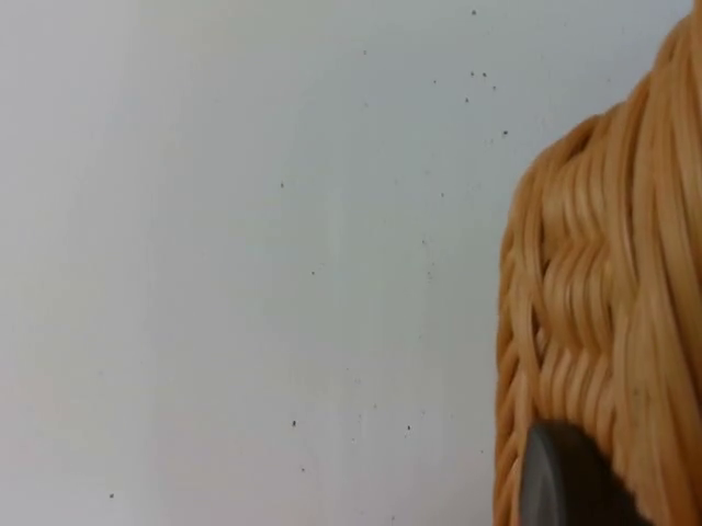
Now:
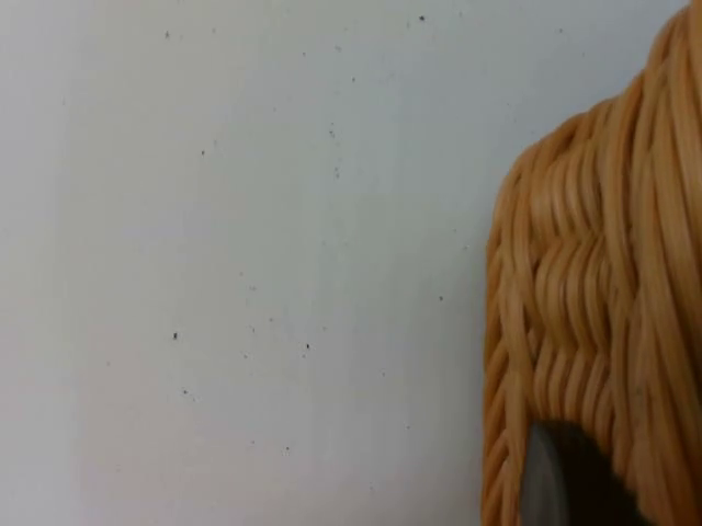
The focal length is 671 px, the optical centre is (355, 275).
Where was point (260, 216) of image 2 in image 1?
[354, 319]
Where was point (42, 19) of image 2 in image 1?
[177, 183]
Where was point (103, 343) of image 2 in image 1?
[230, 432]
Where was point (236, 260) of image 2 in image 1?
[335, 357]
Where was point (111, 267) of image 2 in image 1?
[234, 371]
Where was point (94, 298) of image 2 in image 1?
[222, 396]
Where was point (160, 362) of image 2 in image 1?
[275, 446]
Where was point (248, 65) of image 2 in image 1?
[340, 194]
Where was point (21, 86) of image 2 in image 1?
[164, 236]
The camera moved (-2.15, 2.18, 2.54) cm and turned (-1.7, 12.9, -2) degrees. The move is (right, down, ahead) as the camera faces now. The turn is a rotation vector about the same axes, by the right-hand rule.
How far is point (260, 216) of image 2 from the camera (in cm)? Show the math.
Match in image 1: (354, 319)
Lens distortion: small
Corrected for the turn = (354, 319) rotated by (1.7, -12.9, 2) degrees = (199, 297)
Parallax in y = 297 - 216 = 81 px
Pixels from centre = 297 - 275 = 22 px
Depth = (focal length * move down - pixels from centre * move ahead) / parallax = (671 * 2.18 - 22 * 2.54) / 81 = (1462.78 - 55.88) / 81 = 1406.9 / 81 = 17.4 cm
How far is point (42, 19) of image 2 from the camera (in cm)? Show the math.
Match in image 1: (177, 183)
Lens distortion: small
Corrected for the turn = (177, 183) rotated by (1.7, -12.9, 2) degrees = (5, 144)
Parallax in y = 144 - 19 = 125 px
Pixels from centre = 144 - 275 = -131 px
Depth = (focal length * move down - pixels from centre * move ahead) / parallax = (671 * 2.18 - (-131) * 2.54) / 125 = (1462.78 - (-332.74)) / 125 = 1795.52 / 125 = 14.4 cm
